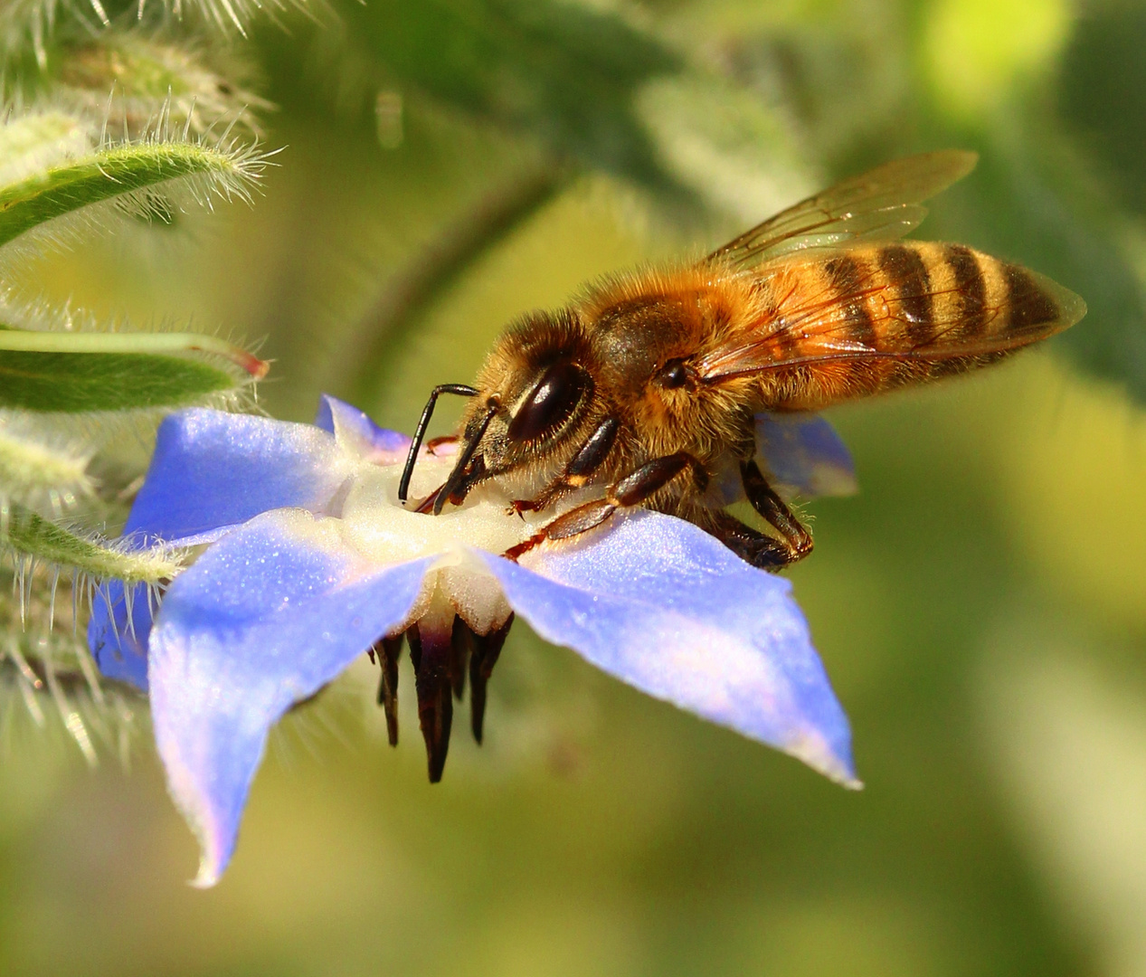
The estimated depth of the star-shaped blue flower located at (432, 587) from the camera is 2.2 in.
